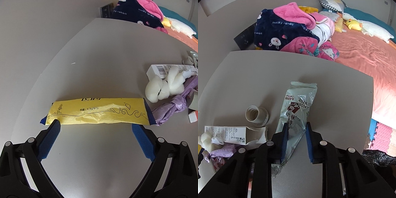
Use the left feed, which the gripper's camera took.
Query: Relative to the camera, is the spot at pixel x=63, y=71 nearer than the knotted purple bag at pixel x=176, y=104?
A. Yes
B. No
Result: B
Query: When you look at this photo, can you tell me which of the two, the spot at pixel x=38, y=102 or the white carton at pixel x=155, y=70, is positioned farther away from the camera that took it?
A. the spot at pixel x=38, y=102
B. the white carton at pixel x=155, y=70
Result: A
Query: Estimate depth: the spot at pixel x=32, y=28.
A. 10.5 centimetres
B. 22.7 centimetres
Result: A
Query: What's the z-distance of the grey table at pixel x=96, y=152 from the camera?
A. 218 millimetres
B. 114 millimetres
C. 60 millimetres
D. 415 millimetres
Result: B
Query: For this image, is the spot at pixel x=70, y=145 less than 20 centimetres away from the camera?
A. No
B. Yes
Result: B
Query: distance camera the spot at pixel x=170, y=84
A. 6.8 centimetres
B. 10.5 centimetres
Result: B
